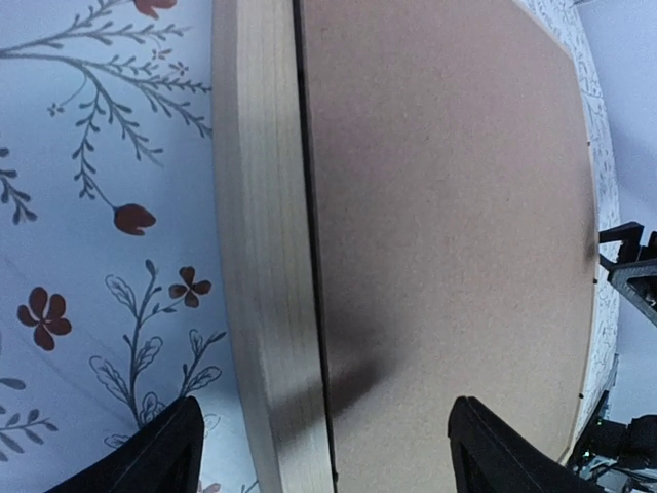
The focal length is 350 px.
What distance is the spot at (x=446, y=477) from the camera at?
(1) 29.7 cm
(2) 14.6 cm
(2) 14.6 cm
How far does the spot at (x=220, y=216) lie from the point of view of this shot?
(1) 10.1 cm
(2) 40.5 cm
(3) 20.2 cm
(1) 10.1 cm
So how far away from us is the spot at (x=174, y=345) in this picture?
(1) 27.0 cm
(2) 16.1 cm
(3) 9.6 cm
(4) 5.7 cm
(3) 9.6 cm
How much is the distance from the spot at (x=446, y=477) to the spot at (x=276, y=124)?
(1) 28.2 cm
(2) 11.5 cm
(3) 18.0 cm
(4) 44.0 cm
(3) 18.0 cm
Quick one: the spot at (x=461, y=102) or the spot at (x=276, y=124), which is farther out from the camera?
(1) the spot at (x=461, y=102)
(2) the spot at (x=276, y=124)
(1) the spot at (x=461, y=102)
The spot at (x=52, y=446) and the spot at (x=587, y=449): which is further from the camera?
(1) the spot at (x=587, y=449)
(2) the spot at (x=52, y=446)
(1) the spot at (x=587, y=449)
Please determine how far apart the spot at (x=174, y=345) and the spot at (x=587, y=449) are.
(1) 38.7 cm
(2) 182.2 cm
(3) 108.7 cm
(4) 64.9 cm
(4) 64.9 cm
